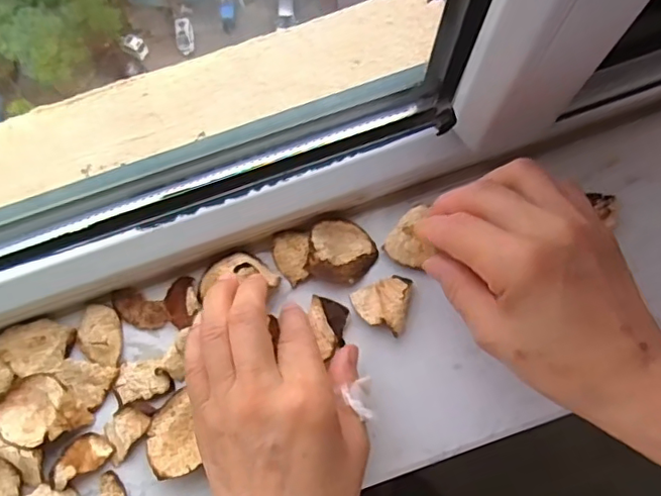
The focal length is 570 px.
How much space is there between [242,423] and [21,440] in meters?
0.14

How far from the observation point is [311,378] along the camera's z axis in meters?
0.26

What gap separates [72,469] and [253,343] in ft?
0.46

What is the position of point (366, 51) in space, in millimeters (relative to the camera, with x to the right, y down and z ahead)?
(25, -141, 425)

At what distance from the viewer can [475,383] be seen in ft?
1.08

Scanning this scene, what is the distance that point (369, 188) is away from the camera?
0.34 meters

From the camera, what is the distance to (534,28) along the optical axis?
9.65 inches

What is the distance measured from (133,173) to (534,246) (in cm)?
23.3

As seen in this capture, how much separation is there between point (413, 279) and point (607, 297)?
0.12 m

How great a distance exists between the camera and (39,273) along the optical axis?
31.9 centimetres

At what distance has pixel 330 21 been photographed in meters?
0.45

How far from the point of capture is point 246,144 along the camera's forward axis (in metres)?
0.34

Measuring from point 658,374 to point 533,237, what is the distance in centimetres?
7.8

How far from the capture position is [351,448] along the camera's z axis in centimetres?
27.3

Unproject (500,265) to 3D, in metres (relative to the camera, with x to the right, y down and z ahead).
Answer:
(0.071, 0.008, 0.246)

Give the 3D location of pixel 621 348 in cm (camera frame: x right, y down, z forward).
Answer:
(12.1, 4.2, 24.4)

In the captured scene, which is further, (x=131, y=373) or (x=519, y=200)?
(x=131, y=373)

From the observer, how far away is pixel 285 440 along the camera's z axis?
249mm

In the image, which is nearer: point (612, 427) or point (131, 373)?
point (612, 427)

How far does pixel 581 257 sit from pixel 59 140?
35.6cm
